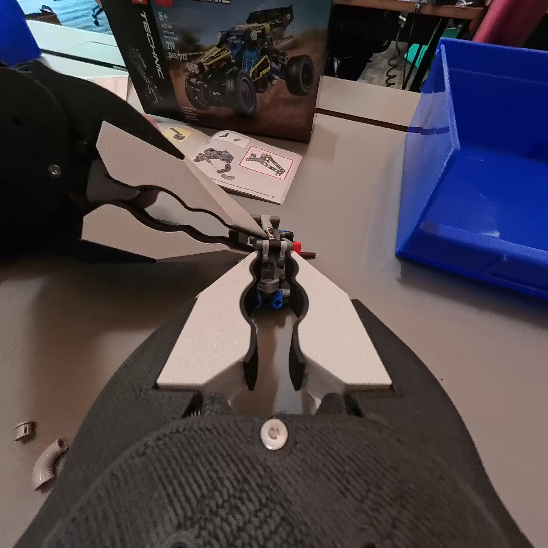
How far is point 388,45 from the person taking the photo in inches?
59.36

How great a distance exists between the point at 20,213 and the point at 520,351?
0.337 meters

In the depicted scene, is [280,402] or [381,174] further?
[381,174]

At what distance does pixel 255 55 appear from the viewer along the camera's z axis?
26.1 cm

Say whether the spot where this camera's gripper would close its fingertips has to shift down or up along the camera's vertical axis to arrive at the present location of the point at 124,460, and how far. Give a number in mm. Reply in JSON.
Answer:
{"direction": "down", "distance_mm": 51}

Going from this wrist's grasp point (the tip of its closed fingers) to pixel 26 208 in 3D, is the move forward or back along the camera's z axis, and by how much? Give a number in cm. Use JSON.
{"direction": "back", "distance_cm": 3.3}

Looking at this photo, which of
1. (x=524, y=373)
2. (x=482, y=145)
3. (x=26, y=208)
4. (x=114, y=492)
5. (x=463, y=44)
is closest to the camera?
(x=114, y=492)

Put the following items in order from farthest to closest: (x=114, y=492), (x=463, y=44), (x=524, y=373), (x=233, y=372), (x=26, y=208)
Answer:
(x=463, y=44), (x=524, y=373), (x=26, y=208), (x=233, y=372), (x=114, y=492)

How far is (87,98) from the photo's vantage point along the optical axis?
11.2 cm

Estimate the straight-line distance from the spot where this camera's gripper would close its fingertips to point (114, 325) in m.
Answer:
0.134

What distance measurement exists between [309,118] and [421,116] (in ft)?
0.444

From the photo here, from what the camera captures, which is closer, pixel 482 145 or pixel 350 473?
pixel 350 473

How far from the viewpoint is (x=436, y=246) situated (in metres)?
0.176

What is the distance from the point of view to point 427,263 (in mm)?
211

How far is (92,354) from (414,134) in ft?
1.331

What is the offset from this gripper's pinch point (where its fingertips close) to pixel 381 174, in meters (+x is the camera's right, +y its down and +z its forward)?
(0.139, -0.113, 0.143)

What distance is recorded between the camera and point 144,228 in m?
0.134

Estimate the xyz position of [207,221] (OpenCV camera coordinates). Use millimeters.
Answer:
(-68, -54, 238)

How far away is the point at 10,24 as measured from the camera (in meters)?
0.416

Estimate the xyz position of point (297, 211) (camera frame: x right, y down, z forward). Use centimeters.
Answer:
(2.6, -6.8, 25.2)

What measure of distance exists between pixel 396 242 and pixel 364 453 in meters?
0.220

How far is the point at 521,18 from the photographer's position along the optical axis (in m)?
0.281

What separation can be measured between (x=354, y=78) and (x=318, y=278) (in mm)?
2000

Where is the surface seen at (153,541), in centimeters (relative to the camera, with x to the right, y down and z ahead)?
(-1.9, 4.3, 3.7)

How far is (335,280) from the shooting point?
20.4cm

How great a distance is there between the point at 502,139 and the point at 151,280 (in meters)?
0.488

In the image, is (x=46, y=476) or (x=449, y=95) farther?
(x=449, y=95)
